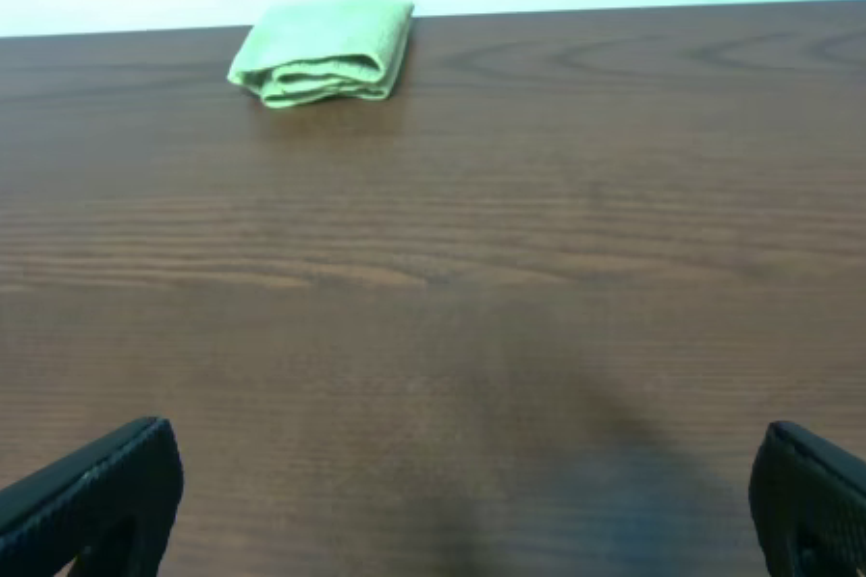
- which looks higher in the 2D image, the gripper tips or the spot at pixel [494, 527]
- the gripper tips
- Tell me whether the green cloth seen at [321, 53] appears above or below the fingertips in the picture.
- above
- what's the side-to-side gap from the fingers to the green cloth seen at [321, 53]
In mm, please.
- left 100 mm
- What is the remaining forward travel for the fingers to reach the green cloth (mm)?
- about 391 mm
